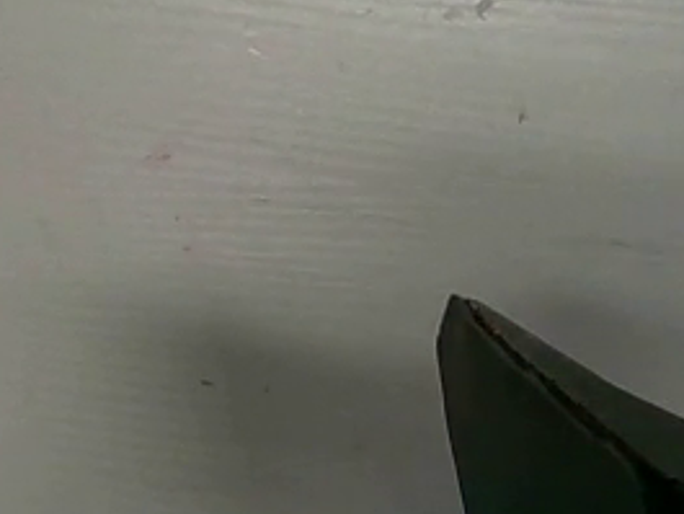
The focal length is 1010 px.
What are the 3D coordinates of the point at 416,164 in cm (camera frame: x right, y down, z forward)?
(1.5, -2.0, 21.5)

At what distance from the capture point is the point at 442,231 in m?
0.217

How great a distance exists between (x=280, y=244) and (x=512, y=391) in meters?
0.108

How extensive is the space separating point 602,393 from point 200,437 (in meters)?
0.140

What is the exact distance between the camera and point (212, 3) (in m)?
0.213

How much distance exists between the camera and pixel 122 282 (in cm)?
22.9

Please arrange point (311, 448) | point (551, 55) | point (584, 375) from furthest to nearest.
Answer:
1. point (311, 448)
2. point (551, 55)
3. point (584, 375)

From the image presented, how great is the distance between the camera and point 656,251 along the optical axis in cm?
21.2

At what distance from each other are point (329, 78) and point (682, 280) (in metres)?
0.082

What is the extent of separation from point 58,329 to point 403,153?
9.0cm

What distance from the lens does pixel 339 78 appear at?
0.213 m

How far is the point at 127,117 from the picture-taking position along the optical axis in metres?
0.220

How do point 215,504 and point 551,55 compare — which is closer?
point 551,55

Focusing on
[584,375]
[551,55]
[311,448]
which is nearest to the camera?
[584,375]

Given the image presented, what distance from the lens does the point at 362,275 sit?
0.221 meters

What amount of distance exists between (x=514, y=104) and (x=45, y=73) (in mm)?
103

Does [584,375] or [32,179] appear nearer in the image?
[584,375]

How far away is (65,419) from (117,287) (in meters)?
0.036

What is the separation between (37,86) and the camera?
0.727 ft

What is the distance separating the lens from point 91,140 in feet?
0.730

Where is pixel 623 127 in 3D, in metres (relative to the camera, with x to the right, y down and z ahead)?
(0.055, -0.026, 0.208)

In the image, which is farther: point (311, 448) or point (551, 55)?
point (311, 448)

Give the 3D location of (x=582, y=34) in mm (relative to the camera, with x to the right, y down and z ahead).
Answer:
(47, -44, 205)
